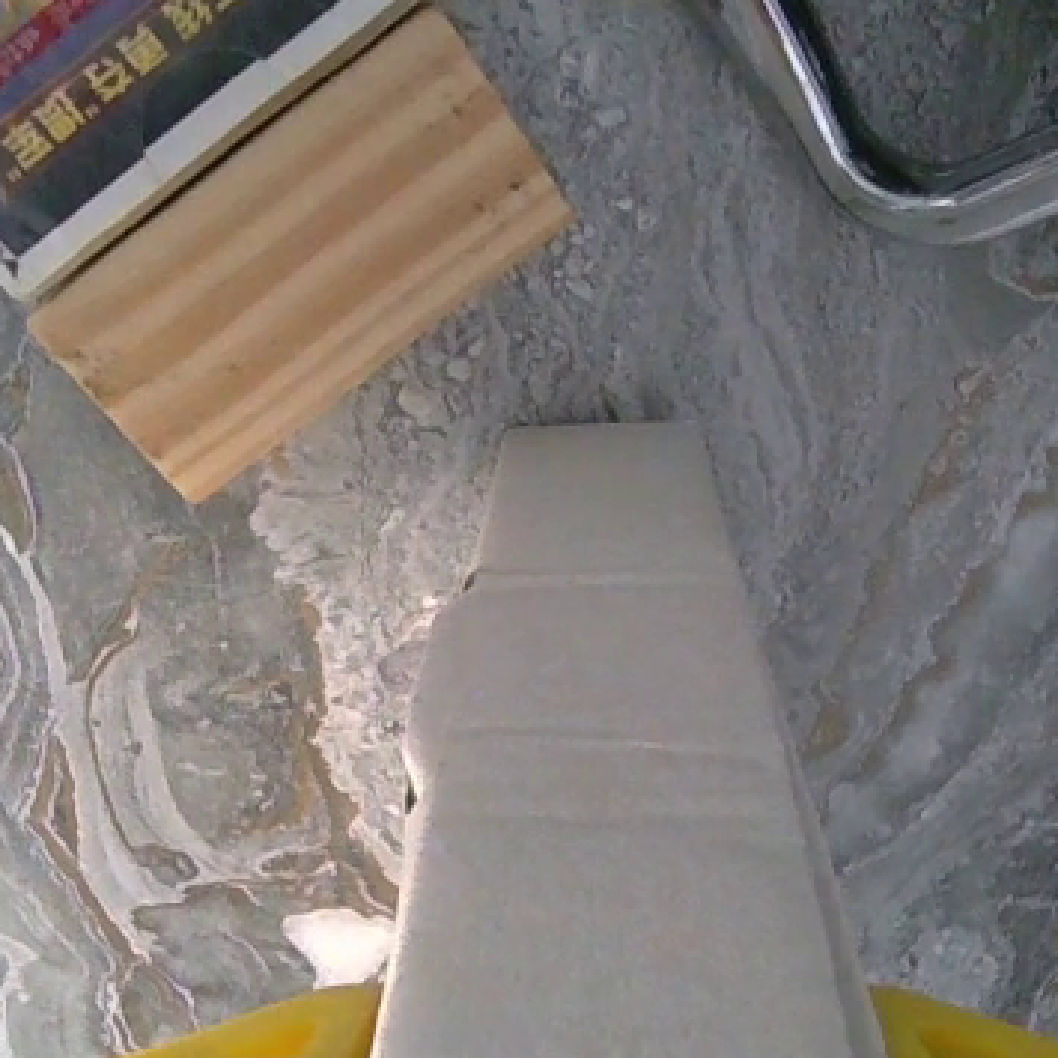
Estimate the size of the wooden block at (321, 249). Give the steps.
Physical span ~ 5.9 cm
Opposite edges: (108, 412), (504, 110)
Apparent span = sqrt((504 - 108)**2 + (412 - 110)**2) = 498 px
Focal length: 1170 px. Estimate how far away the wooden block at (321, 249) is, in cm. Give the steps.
Distance = focal length * physical span / apparent span = 1170 * 5.9 / 498 = 13.9 cm
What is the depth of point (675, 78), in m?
0.150
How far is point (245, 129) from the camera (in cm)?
12.7
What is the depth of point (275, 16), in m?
0.121
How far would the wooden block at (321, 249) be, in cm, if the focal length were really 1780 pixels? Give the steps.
Distance = focal length * physical span / apparent span = 1780 * 5.9 / 498 = 21.1 cm
